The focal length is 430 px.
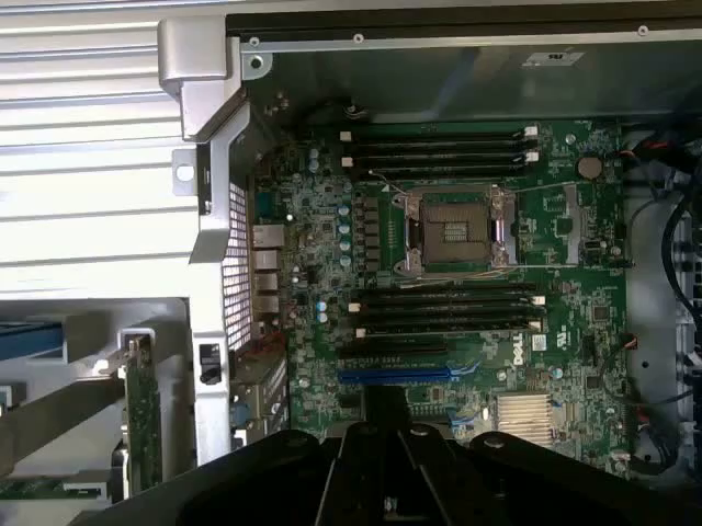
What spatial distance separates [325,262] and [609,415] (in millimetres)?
270

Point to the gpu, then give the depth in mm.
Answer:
[140, 408], 314 mm

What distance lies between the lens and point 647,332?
369 mm

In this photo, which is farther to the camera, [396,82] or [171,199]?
[171,199]

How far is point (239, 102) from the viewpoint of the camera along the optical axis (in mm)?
217

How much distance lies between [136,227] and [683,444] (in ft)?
1.640

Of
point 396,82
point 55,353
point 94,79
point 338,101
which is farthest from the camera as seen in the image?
point 94,79

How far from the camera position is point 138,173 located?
0.375m

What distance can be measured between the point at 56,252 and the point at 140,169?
0.349 ft

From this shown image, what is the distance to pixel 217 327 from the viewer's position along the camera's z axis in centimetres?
20.7

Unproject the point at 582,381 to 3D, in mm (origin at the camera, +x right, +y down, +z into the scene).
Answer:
(194, 95, 356)

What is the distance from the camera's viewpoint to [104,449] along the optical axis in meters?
0.372

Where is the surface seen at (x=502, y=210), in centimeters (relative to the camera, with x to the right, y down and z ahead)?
(12.4, -4.6, 34.9)

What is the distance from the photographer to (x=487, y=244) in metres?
0.352

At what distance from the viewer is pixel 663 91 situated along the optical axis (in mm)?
303

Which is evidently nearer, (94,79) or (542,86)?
(542,86)

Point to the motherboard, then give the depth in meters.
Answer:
[550,329], 0.356 meters

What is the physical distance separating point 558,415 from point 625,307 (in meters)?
0.106

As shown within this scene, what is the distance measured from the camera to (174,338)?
1.213 ft
